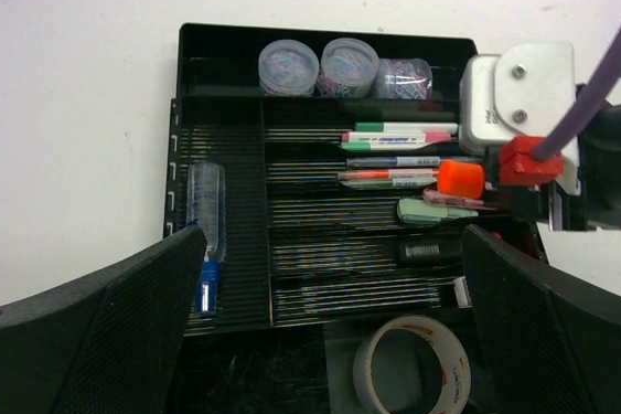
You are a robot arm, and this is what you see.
how much further forward from fingertips to the black tray at (x=217, y=40)
Measure in cm. No need to be exact. Answer in JSON.
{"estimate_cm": 33}
How far does the tape roll at (x=413, y=372) lie from the point of view of this shot (cm)? No need to be exact. Answer in JSON.
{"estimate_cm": 37}
How far should you strafe to line up with the black tray at (x=217, y=40) (cm)? No need to be exact. Answer in JSON. Use signs: + is right.
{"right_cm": -13}
Tell me whether the tape roll at (x=413, y=372) is left or right of the end effector. Answer in JSON.
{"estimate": "right"}
